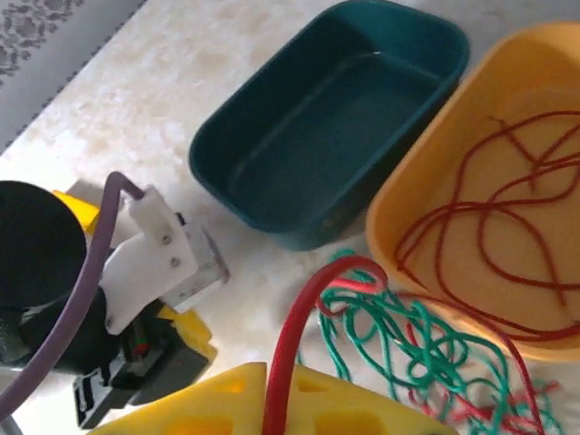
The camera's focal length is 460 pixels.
In camera coordinates, the orange bin @ [543, 72] has a depth of 0.387 metres.
Between the spot at [52, 19] and the teal bin @ [355, 115], the nearer to the camera turns out to be the teal bin @ [355, 115].
Behind the spot at [264, 228], at a greater camera distance, sits the spot at [343, 153], by 0.088 metres.
The Euclidean distance from the teal bin @ [355, 115] to the orange bin @ [543, 72] measures 0.161 metres.
A string stretched from the spot at [222, 176] to the spot at [320, 247] would measure 0.126 metres.
The spot at [215, 15] and the spot at [345, 47] sit about 0.240 metres from each other.
A straight line from the spot at [52, 19] to the spot at [264, 228] would be 0.567 metres long.
